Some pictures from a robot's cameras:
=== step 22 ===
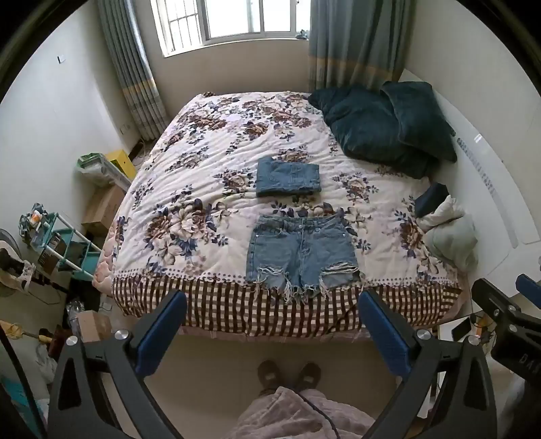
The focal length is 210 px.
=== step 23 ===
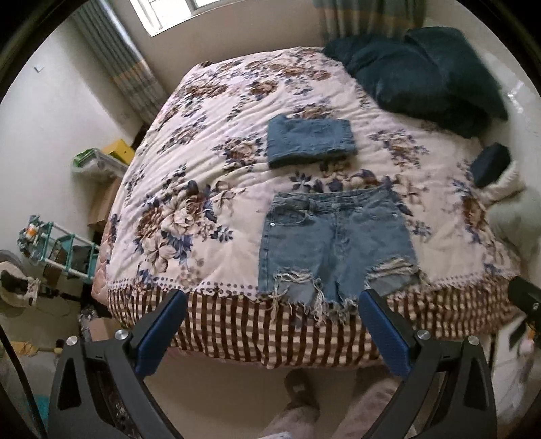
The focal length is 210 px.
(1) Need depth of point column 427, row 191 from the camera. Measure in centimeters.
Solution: 50.5 centimetres.
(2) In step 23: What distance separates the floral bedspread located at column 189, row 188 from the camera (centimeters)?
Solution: 66.7 centimetres.
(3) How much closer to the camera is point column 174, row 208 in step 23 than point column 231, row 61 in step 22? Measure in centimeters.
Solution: 75.9 centimetres.
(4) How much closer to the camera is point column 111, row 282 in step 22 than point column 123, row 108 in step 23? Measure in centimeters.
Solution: 76.0 centimetres.
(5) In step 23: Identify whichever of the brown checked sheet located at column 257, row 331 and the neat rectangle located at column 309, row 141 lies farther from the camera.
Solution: The neat rectangle.
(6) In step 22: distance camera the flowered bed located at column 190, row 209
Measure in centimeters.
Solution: 88.1 centimetres.
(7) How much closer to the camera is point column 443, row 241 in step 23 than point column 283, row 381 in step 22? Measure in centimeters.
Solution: 44.7 centimetres.
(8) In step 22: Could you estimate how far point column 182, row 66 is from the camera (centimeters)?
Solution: 142.9 centimetres.
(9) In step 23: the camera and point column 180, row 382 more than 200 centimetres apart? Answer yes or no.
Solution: No.
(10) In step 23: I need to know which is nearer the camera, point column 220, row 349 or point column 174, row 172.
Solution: Point column 220, row 349.
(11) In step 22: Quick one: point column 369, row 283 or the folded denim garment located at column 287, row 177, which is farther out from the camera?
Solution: The folded denim garment located at column 287, row 177.
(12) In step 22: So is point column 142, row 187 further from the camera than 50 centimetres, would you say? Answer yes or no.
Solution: Yes.
